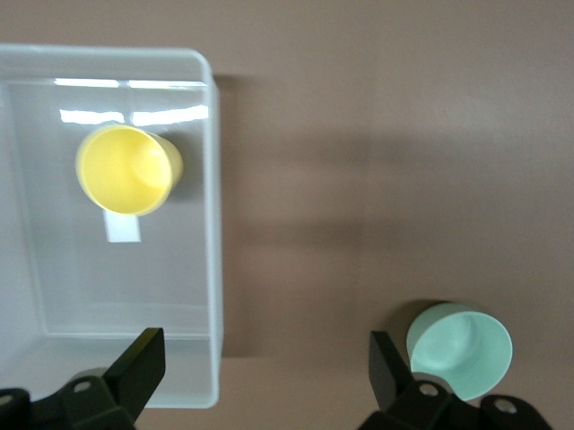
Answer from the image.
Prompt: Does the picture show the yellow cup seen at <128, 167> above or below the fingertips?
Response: above

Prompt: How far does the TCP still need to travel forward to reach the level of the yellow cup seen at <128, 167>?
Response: approximately 20.5 centimetres

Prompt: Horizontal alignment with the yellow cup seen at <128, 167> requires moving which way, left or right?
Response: left

